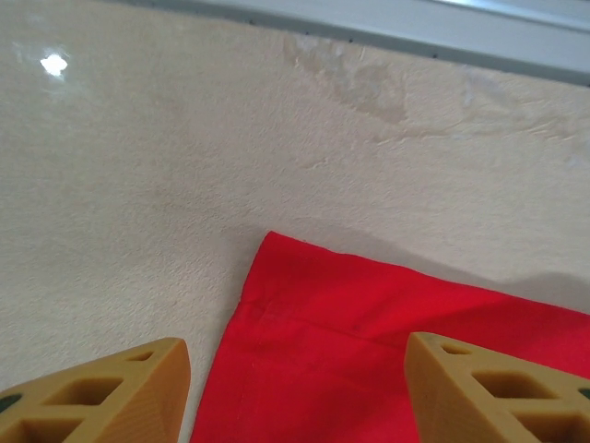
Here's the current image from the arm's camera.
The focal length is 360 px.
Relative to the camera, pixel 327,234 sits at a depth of 136 mm.
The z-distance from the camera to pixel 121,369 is 73 mm.
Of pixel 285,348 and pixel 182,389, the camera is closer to pixel 182,389.
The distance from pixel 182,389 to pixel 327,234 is 72 mm.
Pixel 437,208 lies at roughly 143 mm from the camera.
